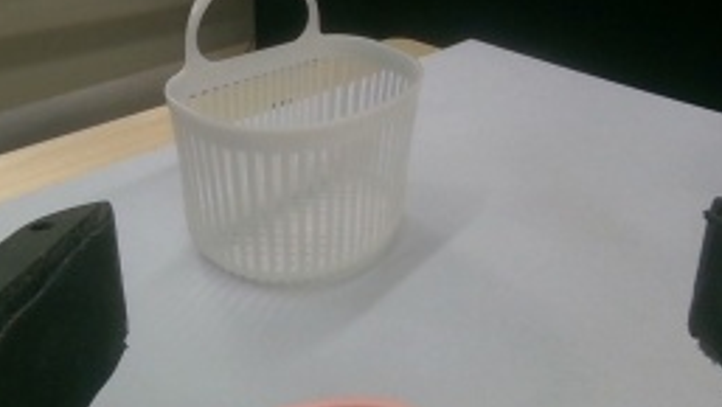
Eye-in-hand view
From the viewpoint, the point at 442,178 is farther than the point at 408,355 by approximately 136 millimetres.
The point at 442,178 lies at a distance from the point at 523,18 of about 667 millimetres.
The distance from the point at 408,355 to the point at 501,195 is 161 millimetres.
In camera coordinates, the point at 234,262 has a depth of 307 millimetres.
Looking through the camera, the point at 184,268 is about 319 millimetres away.
